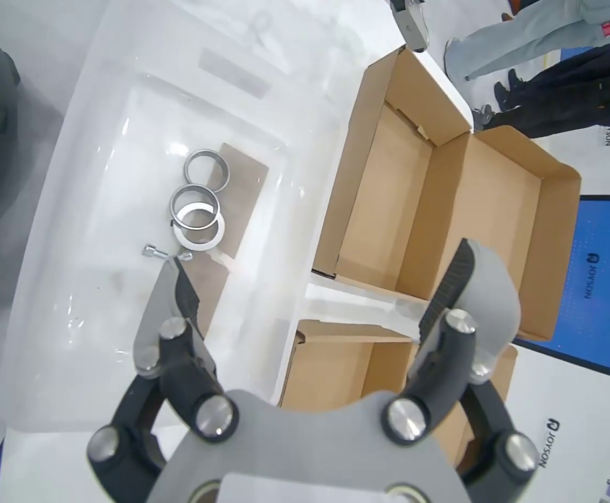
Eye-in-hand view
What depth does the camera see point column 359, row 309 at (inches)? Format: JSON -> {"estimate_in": 17.3}
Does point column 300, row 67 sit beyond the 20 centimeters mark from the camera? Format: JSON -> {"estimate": true}
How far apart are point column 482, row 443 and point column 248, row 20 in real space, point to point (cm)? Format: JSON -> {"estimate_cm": 38.9}
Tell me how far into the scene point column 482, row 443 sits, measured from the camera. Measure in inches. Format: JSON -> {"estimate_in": 2.6}
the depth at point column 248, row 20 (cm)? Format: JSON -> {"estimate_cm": 27.1}
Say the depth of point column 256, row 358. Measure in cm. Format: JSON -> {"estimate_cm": 34.4}
